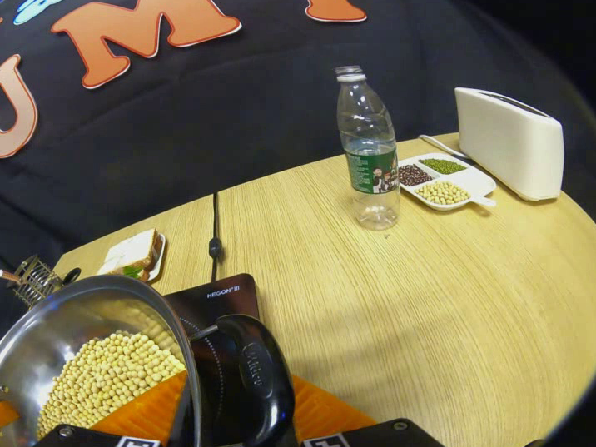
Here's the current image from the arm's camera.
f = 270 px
[INFO] more distant of the spot at pixel (249,135) / the dark induction cooktop at (219,295): spot at pixel (249,135)
[INFO] measured depth of the spot at pixel (140,246) (metres): 0.34
[INFO] point-to-point distance the dark induction cooktop at (219,295)–the spot at pixel (66,91) (metres): 0.56
[INFO] depth at the spot at pixel (66,91) (metres): 0.32
